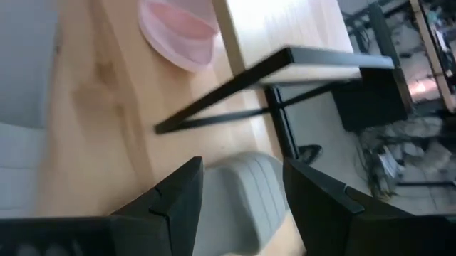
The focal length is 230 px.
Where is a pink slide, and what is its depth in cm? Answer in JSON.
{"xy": [178, 21], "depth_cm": 26.9}
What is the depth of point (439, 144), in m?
2.749
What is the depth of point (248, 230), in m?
0.246
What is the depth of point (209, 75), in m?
0.317
